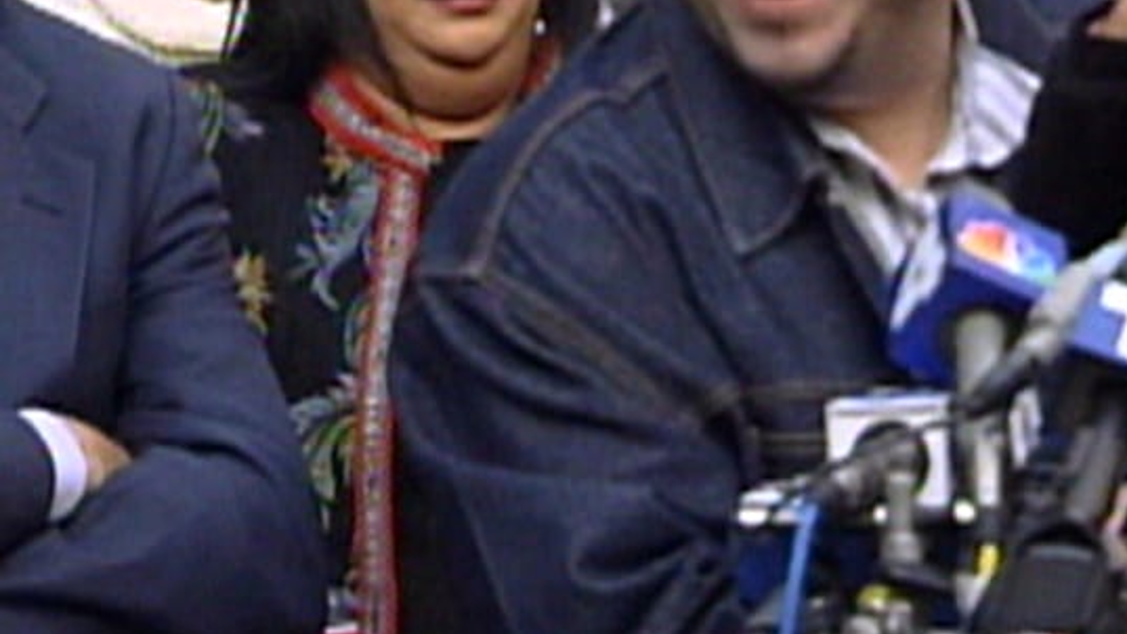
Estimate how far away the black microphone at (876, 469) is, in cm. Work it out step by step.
Edge pixels: (810, 485), (922, 485)
Actual span parallel to the image plane ≈ 7.2 cm
Span in pixels = 922 - 810 = 112 px
Focal length ≈ 3480 px
Depth = focal length · actual span / span in pixels = 3480 · 7.2 / 112 = 223.7 cm
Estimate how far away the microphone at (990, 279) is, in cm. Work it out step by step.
Edge pixels: (1019, 214), (912, 380)
Actual span parallel to the image plane ≈ 13.3 cm
Span in pixels = √((1019 - 912)² + (380 - 214)²) = 197 px
Depth = focal length · actual span / span in pixels = 3480 · 13.3 / 197 = 234.9 cm
